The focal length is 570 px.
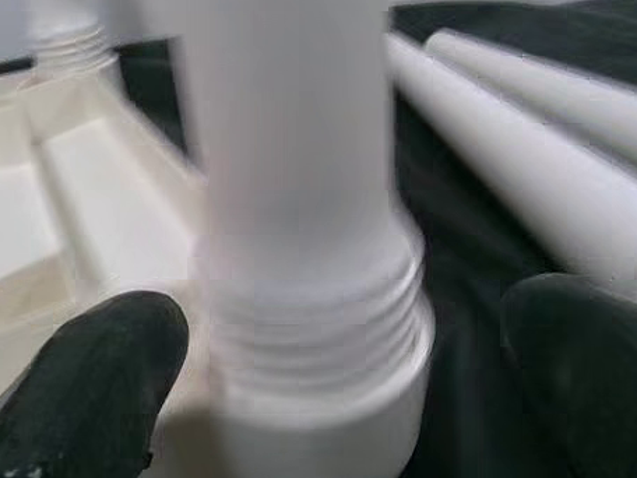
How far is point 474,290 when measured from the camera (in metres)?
0.20

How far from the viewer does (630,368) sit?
0.234ft

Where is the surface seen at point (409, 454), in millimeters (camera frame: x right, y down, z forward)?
(23, 54, 141)

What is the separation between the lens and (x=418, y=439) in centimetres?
14.6

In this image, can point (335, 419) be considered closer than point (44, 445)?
No

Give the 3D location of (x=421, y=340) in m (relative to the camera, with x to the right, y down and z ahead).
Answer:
(0.024, 0.024, 0.135)

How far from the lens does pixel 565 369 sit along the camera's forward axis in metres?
0.08

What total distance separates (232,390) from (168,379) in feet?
0.11

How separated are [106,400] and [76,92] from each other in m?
0.36

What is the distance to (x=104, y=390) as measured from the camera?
0.216 feet

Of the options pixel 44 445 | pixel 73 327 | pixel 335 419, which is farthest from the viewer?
pixel 335 419

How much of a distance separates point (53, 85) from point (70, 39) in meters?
0.04

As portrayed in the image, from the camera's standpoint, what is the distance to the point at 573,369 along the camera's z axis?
0.08 m

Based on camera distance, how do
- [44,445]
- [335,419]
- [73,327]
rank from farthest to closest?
[335,419] → [73,327] → [44,445]

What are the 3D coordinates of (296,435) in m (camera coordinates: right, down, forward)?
(-0.005, 0.041, 0.117)

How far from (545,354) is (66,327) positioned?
0.229ft

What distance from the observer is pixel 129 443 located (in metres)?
0.07

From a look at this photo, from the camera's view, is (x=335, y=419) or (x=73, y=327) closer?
(x=73, y=327)

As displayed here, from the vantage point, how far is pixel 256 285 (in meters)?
0.11

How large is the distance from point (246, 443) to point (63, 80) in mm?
327

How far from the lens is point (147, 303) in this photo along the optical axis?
90mm

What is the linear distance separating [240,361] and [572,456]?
0.06 m
